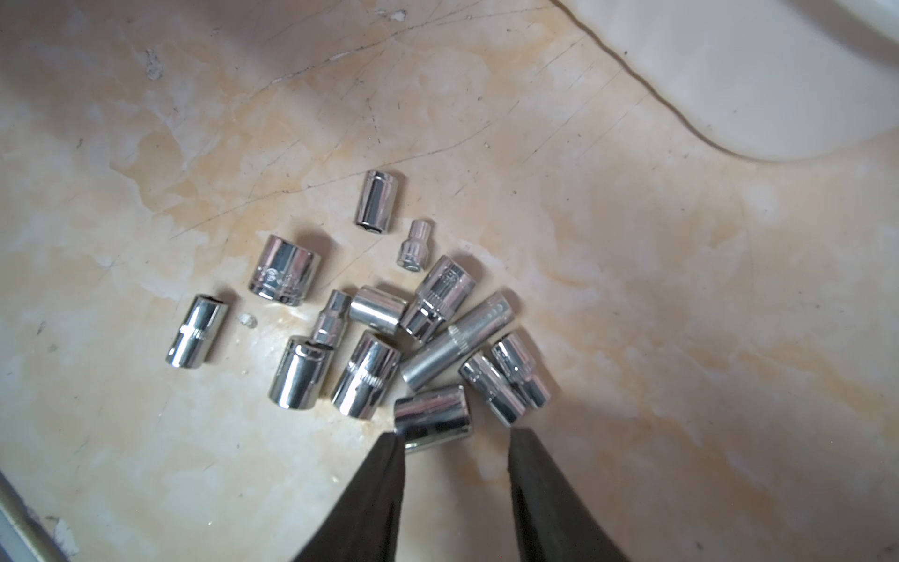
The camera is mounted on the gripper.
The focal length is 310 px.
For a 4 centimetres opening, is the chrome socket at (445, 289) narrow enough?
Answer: Yep.
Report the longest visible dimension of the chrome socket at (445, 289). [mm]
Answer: 30 millimetres.
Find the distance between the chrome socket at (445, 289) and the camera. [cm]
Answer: 11.6 centimetres.
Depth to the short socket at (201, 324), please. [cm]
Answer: 12.1 centimetres.
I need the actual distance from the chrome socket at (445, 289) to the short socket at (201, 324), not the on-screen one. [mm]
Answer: 95 millimetres.
